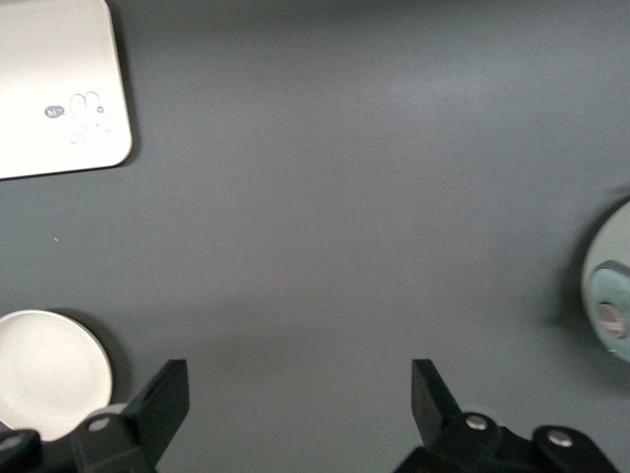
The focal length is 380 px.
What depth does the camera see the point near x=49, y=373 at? 0.563 metres
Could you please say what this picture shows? It shows a grey surface with a pale rounded-corner object at the top left, a round white object at the lower left, a partly visible white and pale green round object at the right, and black gripper fingers along the bottom edge.
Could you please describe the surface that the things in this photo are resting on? They are resting on a plain, smooth grey surface.
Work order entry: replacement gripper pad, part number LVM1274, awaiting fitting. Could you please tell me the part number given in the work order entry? The part number given is LVM1274.
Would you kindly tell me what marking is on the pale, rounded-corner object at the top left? A rabbit drawing with a small speech bubble
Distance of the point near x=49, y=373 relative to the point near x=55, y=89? 0.409 metres
